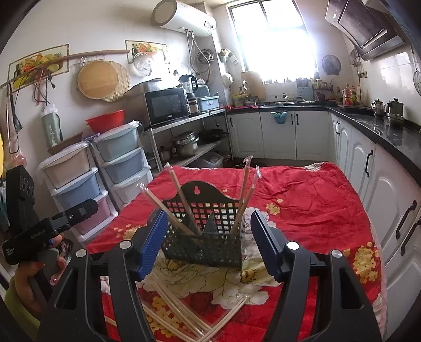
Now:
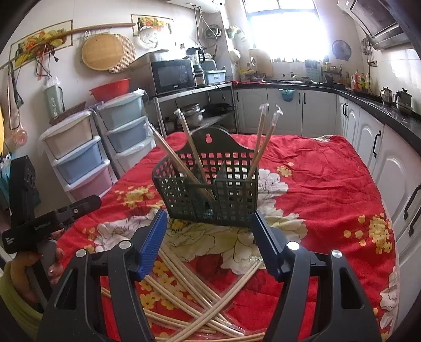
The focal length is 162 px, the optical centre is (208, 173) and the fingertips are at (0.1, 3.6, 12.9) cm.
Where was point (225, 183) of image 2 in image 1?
[212, 235]
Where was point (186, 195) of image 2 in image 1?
[179, 241]
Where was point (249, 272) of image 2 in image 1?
[236, 307]
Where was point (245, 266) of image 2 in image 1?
[233, 302]
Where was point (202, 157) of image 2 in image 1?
[192, 206]
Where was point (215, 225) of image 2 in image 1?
[206, 266]
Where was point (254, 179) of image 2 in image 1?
[238, 230]
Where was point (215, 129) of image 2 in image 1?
[202, 182]
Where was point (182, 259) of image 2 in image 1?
[177, 296]
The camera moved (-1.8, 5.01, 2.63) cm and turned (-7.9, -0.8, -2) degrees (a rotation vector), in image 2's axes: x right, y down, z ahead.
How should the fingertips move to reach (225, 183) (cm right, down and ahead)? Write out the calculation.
In image 1: (212, 235)
Lens distortion: too large to triangulate
Depth by eye ≈ 22.9 cm
Right of the camera = (x - centre x) * depth / focal length = (225 - 208) * 22.9 / 162 = 2.4 cm
Down from the camera = (y - centre y) * depth / focal length = (183 - 173) * 22.9 / 162 = 1.4 cm
Offset = (right, down, depth) - fingertips = (2.4, 1.4, 22.9) - (0.1, 3.6, 12.9) = (2.3, -2.2, 10.0) cm
Would closing now pinch that exact spot? no
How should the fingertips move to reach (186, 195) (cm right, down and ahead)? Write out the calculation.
In image 1: (179, 241)
Lens distortion: too large to triangulate
Depth by eye ≈ 27.1 cm
Right of the camera = (x - centre x) * depth / focal length = (186 - 208) * 27.1 / 162 = -3.7 cm
Down from the camera = (y - centre y) * depth / focal length = (195 - 173) * 27.1 / 162 = 3.7 cm
Offset = (right, down, depth) - fingertips = (-3.7, 3.7, 27.1) - (0.1, 3.6, 12.9) = (-3.8, 0.1, 14.2) cm
Would closing now pinch that exact spot? no
